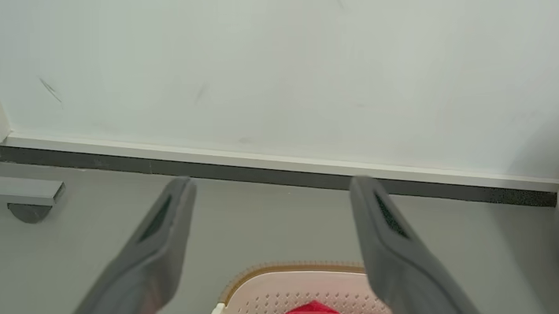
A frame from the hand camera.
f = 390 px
The estimated depth of the point at (149, 143) from the camera is 731 mm.
The distance separating the point at (143, 42) and the point at (205, 121) is roughly 173 mm.
As far as I can tell, the point at (527, 273) is 677 mm from the camera.
The distance from the camera to the point at (76, 269) is 587 mm.
The distance between the lens and the point at (234, 122) is 700 mm.
In the real scene, the point at (149, 143) and the point at (527, 273) are separated by 723 mm, point to point.
The point at (205, 121) is at a depth of 699 mm.
